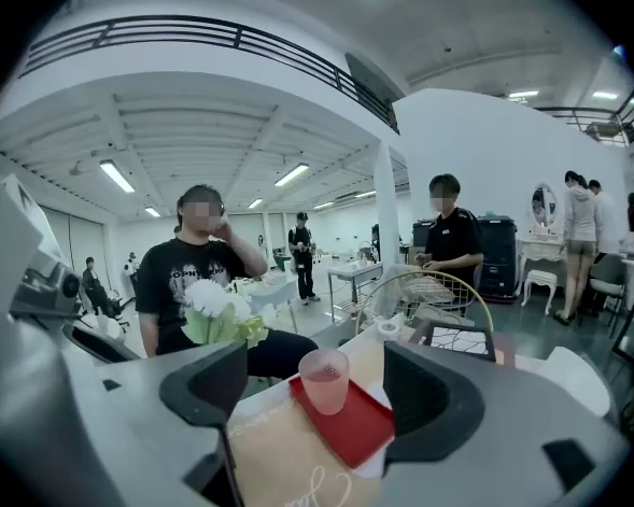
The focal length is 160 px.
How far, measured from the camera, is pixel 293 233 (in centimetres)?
267.8

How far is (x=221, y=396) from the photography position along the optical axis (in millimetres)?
51

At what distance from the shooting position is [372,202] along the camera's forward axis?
15.353ft

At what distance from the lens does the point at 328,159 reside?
306.0cm

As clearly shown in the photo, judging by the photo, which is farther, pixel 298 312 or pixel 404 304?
pixel 298 312

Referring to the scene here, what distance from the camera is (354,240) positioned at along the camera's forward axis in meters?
5.21

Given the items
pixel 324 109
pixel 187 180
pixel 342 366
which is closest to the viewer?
pixel 342 366

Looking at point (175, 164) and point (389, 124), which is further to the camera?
point (389, 124)

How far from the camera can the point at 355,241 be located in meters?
5.20

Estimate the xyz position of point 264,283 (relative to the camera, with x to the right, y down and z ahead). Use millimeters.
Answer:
(-594, 339, 1760)

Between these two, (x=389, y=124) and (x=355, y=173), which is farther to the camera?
(x=355, y=173)

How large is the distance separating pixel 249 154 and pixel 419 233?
288.9cm

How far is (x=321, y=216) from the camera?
5.65m

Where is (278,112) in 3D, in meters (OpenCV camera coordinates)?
(-0.439, -1.648, 1.537)

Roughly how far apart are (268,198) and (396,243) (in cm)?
381.3

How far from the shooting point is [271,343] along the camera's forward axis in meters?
0.55

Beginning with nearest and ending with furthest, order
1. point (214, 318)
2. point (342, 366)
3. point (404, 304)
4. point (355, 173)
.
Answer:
1. point (214, 318)
2. point (342, 366)
3. point (404, 304)
4. point (355, 173)

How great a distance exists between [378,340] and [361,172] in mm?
4081

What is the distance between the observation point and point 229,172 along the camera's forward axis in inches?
113.60

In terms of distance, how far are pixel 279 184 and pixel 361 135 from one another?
201.6 cm

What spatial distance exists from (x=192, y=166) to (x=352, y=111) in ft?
8.82

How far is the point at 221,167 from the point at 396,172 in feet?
12.62

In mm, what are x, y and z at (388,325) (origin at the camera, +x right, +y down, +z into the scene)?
(201, 201, 414)
